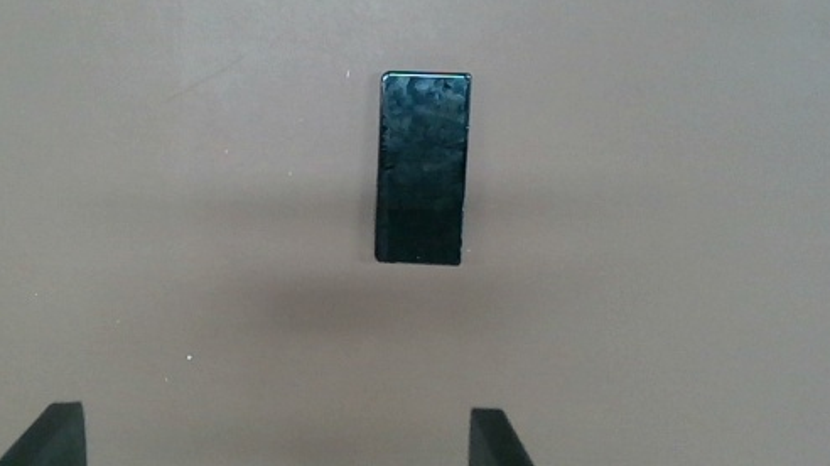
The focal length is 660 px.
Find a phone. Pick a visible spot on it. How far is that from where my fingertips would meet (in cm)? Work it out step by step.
Where the fingertips would meet: at (283, 422), depth ≈ 16.4 cm
Phone: at (425, 105), depth ≈ 52.2 cm
Ahead = object depth - fingertip depth = 52.2 - 16.4 = 35.8 cm
Right of the fingertips ≈ 9.0 cm
Down from the fingertips ≈ -12.3 cm
Straight-line distance = sqrt(ahead^2 + right^2 + down^2) = sqrt(35.8^2 + 9.0^2 + (-12.3)^2) = 38.9 cm
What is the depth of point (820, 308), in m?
0.548
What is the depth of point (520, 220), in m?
0.543
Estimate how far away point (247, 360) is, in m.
0.565
